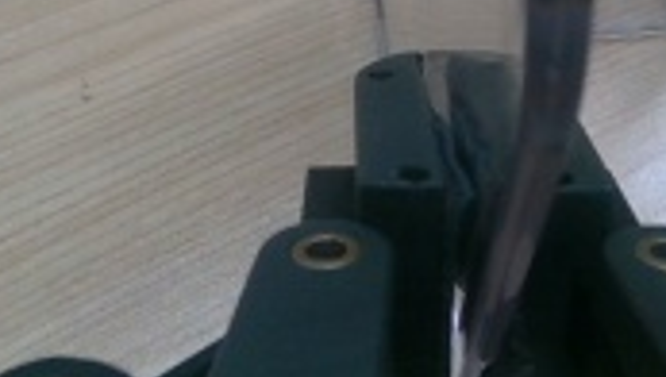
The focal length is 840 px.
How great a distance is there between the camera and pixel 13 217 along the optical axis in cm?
19.0

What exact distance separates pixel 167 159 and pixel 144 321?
38mm

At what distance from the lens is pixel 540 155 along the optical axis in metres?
0.069

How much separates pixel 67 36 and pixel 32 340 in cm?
7.8

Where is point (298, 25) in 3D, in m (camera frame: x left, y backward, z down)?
(0.008, -0.210, -0.041)

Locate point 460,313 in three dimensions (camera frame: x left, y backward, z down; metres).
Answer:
(-0.014, -0.089, 0.013)

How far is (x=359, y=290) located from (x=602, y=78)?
0.143m

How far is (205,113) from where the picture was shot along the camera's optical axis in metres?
0.199

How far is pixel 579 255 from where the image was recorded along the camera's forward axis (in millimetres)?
84

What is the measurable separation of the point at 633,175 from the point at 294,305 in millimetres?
134

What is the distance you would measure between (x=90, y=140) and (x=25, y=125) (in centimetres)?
1.7

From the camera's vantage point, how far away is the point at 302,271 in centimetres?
7.7

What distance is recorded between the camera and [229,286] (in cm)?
17.9

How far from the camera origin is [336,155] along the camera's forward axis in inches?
7.56

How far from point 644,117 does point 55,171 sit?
0.448ft

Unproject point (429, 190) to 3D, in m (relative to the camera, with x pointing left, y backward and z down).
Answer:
(-0.010, -0.084, 0.000)

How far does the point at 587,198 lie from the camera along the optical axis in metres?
0.084

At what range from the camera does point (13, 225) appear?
189 millimetres
